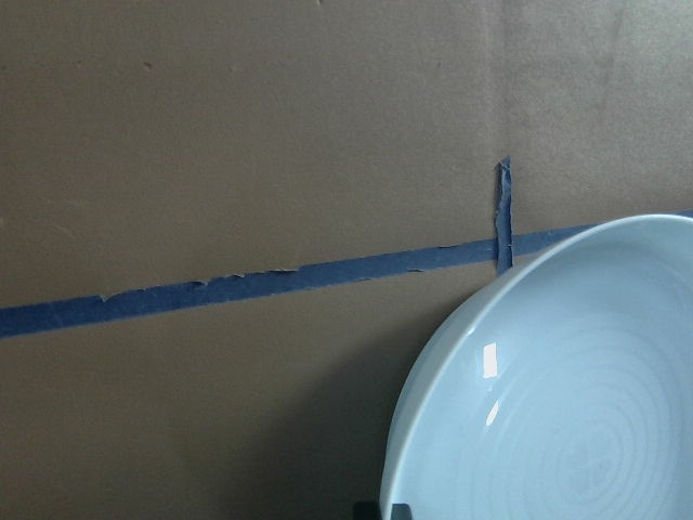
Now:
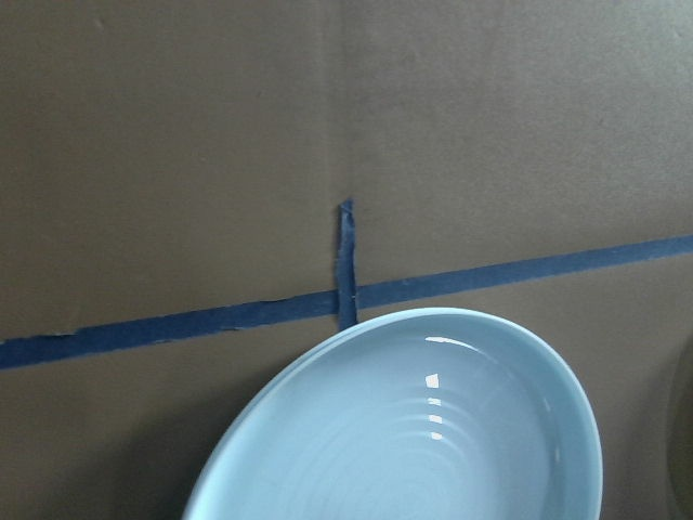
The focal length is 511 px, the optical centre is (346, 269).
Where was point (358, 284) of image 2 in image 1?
[514, 233]
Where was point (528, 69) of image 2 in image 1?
[648, 47]
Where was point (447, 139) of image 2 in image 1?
[584, 107]
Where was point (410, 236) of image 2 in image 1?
[554, 192]
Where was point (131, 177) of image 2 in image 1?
[342, 135]
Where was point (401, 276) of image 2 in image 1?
[546, 228]
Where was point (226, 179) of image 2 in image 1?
[414, 138]
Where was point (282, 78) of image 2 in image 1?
[457, 51]
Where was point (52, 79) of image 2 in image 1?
[284, 49]
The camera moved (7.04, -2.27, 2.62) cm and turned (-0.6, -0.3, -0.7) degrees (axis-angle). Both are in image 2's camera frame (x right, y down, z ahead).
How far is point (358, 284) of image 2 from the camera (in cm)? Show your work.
Same point in image 1: (514, 233)
Lens distortion: small
Without the rotation = (514, 233) rotated by (0.6, 0.3, 0.7) degrees = (518, 230)
Shift in x = 518 − 358 = 160 px
Pixels from centre = 518 − 346 = 172 px
Depth = (focal length × move right − pixels from centre × move ahead) ÷ shift = (511 × 7.04 − 172 × 2.62) ÷ 160 = (3597.44 − 450.64) ÷ 160 = 3146.8 ÷ 160 = 19.7 cm
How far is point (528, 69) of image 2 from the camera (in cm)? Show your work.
Same point in image 1: (648, 47)
Lens distortion: small
Without the rotation = (648, 47) rotated by (0.6, 0.3, 0.7) degrees = (656, 44)
Shift in x = 656 − 528 = 128 px
Pixels from centre = 656 − 346 = 310 px
Depth = (focal length × move right − pixels from centre × move ahead) ÷ shift = (511 × 7.04 − 310 × 2.62) ÷ 128 = (3597.44 − 812.2) ÷ 128 = 2785.24 ÷ 128 = 21.8 cm
